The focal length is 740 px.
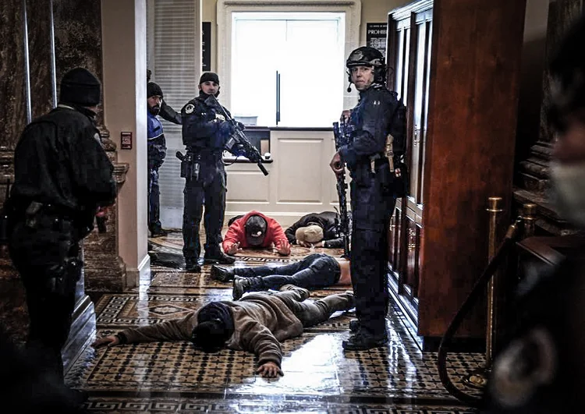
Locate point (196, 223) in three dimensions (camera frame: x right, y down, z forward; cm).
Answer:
(-82, 14, 624)

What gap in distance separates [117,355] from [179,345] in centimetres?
37

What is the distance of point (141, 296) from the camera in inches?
210

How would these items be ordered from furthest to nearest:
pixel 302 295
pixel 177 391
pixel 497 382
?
1. pixel 302 295
2. pixel 177 391
3. pixel 497 382

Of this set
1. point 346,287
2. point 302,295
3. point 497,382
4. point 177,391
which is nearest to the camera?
point 497,382

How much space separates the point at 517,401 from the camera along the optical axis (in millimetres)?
1112

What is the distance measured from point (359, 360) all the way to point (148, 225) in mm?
4163

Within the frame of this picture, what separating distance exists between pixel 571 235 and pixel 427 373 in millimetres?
1107

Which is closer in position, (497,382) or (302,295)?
(497,382)

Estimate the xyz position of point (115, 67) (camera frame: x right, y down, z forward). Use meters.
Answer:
(-1.29, -1.02, 5.36)

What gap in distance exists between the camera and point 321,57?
8680mm

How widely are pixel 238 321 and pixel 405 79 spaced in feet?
6.53

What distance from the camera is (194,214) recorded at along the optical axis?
6.21 meters

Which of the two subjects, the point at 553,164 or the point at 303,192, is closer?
the point at 553,164

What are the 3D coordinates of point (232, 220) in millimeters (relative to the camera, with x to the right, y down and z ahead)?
(-620, 138, 7645)

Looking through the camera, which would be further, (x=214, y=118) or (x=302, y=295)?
(x=214, y=118)

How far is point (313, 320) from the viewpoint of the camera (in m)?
4.73

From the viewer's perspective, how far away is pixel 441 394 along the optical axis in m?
3.69

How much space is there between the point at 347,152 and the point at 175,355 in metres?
1.51

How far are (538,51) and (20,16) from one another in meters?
2.94

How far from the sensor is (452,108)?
4070 mm

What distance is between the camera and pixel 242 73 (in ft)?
28.5

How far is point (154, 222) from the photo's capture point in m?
7.73
